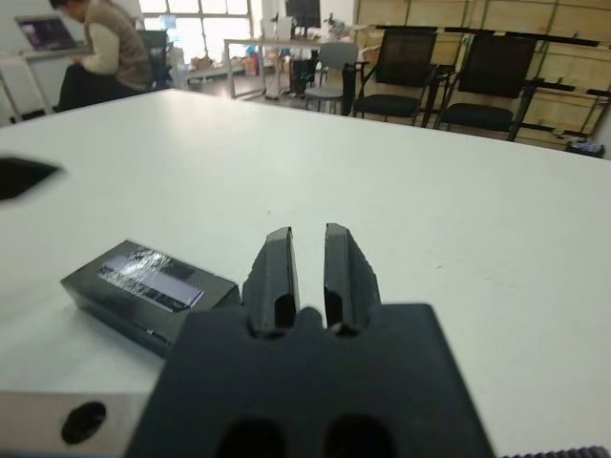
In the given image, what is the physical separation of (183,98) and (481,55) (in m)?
2.294

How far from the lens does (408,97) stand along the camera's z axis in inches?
89.32

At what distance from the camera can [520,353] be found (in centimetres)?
18.1

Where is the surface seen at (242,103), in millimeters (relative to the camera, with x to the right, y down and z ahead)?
(-186, -358, 717)

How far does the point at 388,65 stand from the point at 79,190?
2.620 meters

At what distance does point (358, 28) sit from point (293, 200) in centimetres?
333.8

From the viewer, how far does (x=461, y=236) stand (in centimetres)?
28.1

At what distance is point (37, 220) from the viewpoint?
0.295m

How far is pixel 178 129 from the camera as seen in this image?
54.6 centimetres

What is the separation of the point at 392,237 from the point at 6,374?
0.301m

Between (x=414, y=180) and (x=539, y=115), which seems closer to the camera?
(x=414, y=180)

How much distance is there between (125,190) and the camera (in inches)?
13.78

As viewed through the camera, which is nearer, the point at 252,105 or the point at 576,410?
the point at 576,410

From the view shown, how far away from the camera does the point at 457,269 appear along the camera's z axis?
0.242m

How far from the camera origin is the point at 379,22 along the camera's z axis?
271.2 centimetres

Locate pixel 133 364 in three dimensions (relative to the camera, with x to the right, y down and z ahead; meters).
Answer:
(-0.111, 0.073, 0.171)

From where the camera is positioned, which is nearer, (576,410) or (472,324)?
(576,410)

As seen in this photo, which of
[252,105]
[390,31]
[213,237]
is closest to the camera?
[213,237]

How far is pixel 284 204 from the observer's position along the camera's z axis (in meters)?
0.327

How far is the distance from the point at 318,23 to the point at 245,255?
4130 millimetres

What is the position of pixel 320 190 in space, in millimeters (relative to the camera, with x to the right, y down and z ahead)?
(6, -68, 355)

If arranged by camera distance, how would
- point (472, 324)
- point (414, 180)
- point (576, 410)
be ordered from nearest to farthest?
point (576, 410), point (472, 324), point (414, 180)

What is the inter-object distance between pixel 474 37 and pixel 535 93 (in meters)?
0.612
